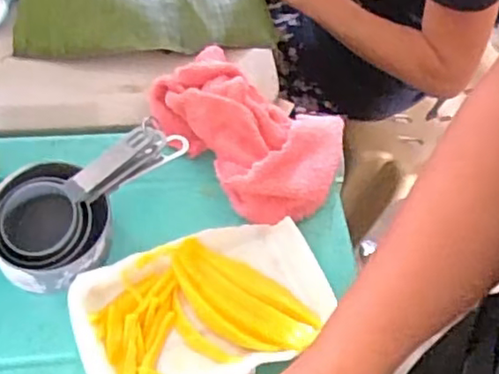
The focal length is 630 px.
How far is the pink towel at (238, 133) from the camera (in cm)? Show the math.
Opposite edges: (150, 88), (330, 192)
Physical size ~ 17.9 cm
Apparent size = sqrt((330 - 150)**2 + (192 - 88)**2) = 208 px
Distance from the camera = focal length * physical size / apparent size = 630 * 17.9 / 208 = 54.2 cm
